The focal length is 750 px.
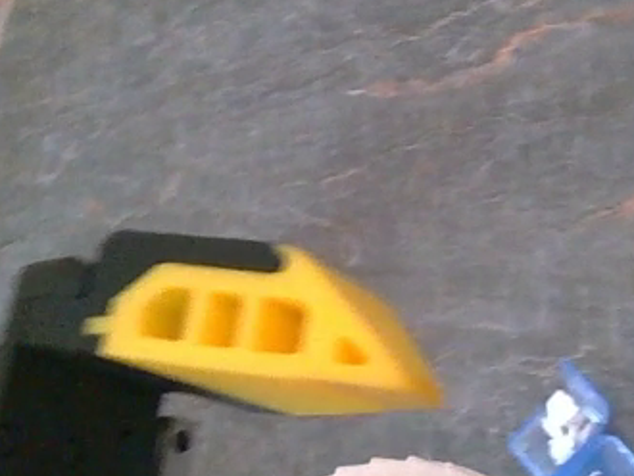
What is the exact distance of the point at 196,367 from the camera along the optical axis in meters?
0.14

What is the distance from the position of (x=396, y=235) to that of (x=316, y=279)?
0.28 metres

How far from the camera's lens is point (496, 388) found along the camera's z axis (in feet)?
1.20

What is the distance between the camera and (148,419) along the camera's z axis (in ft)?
0.61

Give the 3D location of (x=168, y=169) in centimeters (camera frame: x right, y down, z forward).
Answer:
(-9.8, -4.4, 52.8)

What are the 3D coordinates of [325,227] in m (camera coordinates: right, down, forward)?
(0.006, -0.006, 0.445)

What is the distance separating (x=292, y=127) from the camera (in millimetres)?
475

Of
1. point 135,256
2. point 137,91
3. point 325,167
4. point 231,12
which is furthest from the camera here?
point 137,91

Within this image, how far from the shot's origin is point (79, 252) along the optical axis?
0.56m

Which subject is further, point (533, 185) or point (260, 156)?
point (260, 156)

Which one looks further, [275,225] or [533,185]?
[275,225]

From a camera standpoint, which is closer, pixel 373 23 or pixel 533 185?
pixel 533 185

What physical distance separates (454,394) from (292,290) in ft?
0.84

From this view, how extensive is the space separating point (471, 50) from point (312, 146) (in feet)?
0.36

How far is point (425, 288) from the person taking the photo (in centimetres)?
39.9

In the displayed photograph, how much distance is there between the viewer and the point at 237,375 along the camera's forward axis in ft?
0.46

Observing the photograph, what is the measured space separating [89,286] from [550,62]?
300 millimetres

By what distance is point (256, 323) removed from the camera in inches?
5.59

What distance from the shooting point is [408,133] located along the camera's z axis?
427 mm

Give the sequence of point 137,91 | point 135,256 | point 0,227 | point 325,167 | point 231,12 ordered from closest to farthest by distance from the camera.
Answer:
point 135,256 → point 325,167 → point 231,12 → point 137,91 → point 0,227

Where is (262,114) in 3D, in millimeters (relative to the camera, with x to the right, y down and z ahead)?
(-33, -77, 491)

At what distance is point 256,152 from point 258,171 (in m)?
0.01

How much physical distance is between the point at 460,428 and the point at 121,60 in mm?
373
